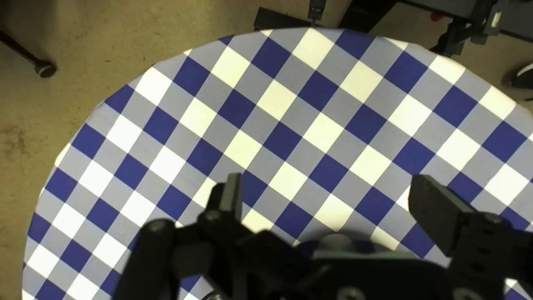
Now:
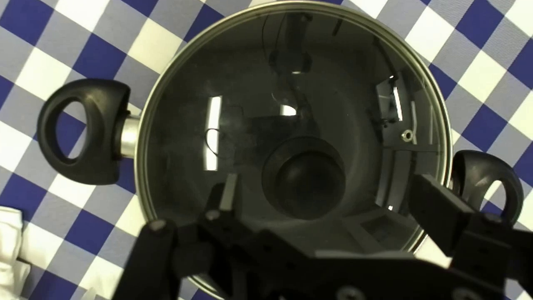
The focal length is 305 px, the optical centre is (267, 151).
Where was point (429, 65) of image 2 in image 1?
hidden
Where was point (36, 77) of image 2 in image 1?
hidden
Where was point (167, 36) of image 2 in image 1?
[266, 220]
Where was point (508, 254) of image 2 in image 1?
on the gripper
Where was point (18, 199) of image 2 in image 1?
out of view
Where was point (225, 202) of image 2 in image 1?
on the gripper
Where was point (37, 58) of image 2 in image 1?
hidden
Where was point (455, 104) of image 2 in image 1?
hidden
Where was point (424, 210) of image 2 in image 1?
on the gripper
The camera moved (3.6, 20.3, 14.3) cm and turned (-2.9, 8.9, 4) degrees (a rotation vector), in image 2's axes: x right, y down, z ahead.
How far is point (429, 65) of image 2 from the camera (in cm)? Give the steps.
Match in image 1: hidden, so can't triangulate
Depth by eye ≈ 34.0 cm
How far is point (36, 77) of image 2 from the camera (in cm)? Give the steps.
Match in image 1: hidden, so can't triangulate
Depth by eye ≈ 31.8 cm
